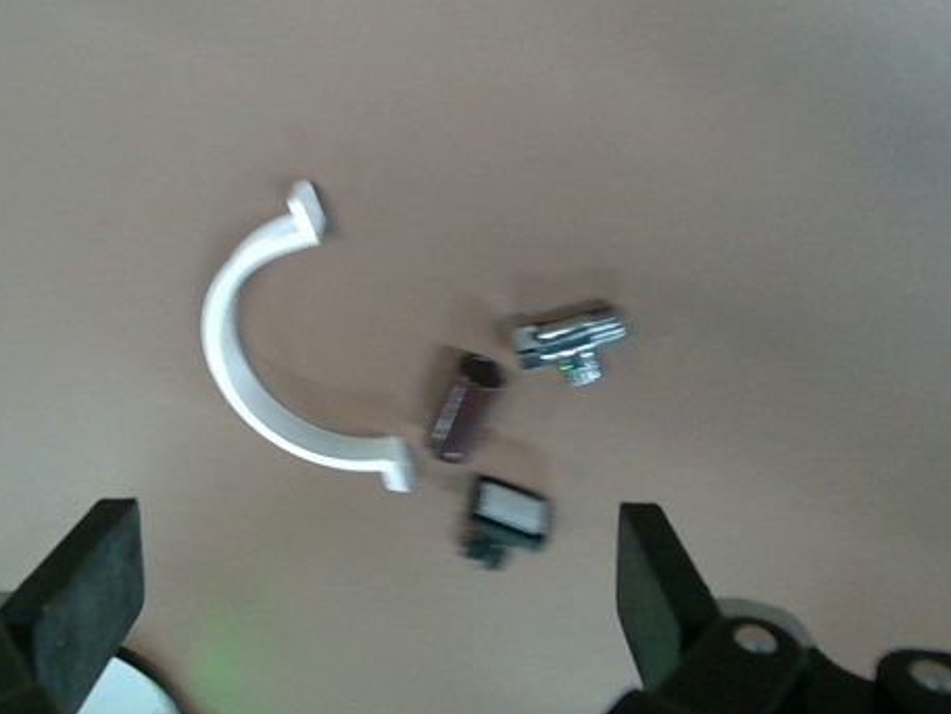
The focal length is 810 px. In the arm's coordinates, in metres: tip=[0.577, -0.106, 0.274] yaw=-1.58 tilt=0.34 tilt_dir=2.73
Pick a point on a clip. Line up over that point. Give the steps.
Clip: at (228, 360)
Where the gripper would land: (484, 150)
Error right in the picture ≈ -0.149 m
Error up in the picture ≈ -0.129 m
Picture right, in the arm's axes = (cos(yaw), sin(yaw)) = (cos(-1.58), sin(-1.58)) = (-0.009, -1.000)
Picture up, in the arm's axes = (-sin(yaw), cos(yaw)) = (1.000, -0.009)
Move = error right × picture right + error up × picture up = -0.149 × (-0.009, -1.000) + (-0.129) × (1.000, -0.009) = (-0.128, 0.150) m
New position = tip + move = (0.577, -0.106) + (-0.128, 0.150) = (0.449, 0.044) m
Distance to move = √((-0.128)² + 0.150²) = 0.197 m
Already lined up (within 0.02 m)? 0.197 ≥ 0.02, so no
